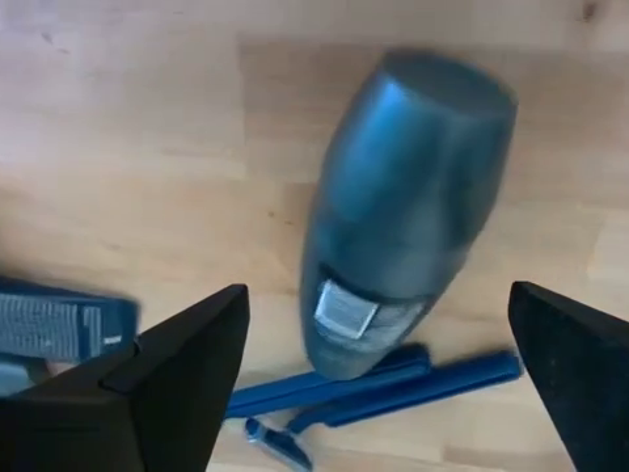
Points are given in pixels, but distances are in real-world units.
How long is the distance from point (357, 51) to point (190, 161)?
66mm

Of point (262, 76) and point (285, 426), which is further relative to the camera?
point (285, 426)

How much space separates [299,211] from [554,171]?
81 millimetres

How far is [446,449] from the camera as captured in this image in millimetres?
188

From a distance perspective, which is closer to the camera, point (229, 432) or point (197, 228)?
point (197, 228)

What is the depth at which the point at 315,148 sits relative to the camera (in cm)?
13.5

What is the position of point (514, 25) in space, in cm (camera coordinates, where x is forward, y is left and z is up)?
(10.7, -5.2, 5.5)

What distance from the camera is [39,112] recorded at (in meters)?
0.150

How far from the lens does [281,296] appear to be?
166 millimetres

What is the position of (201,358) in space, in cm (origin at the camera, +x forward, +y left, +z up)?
(8.1, 2.1, -2.3)

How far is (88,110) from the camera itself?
14.5cm

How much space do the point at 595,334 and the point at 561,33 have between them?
0.259ft

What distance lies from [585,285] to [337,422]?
113mm

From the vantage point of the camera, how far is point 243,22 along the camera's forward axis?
0.400ft

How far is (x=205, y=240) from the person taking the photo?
0.527 feet

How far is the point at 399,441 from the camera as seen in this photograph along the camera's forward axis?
0.631 feet

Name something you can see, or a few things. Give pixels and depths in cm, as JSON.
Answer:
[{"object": "blue razors", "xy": [364, 391], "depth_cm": 17.3}, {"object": "grey rounded container", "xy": [400, 203], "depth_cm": 10.0}]
